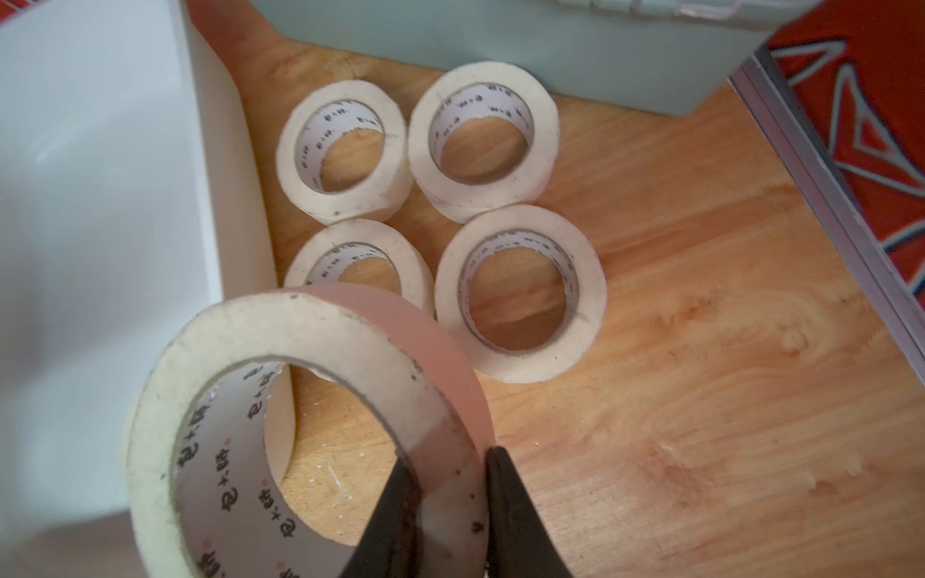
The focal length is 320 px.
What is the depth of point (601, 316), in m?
0.211
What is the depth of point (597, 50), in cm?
21.4
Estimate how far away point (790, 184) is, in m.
0.237
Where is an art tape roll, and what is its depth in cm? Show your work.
Position in the image: (483, 89)
Edge pixels: (409, 161), (557, 115)
Size in the image = √((557 - 409)² + (161 - 115)²) = 155 px
True size ≈ 11.6 cm
Distance = focal length × true size / size in the image = 320 × 11.6 / 155 = 23.9 cm
